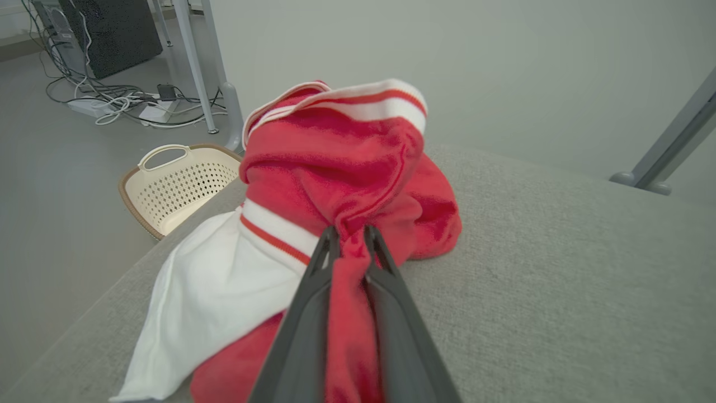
Check whether the distance from the camera to the surface at (272, 80) is below 300 mm. Return a boolean. -> False
The surface at (479, 58) — depth? A rough figure will do. -> ~522 mm.
what is distance between the padded table at (559, 280) and the surface at (67, 260)
A rough figure will do. -> ~935 mm.
I'd like the distance from the camera to the padded table at (559, 280). A rough figure will do. -> ~176 mm.
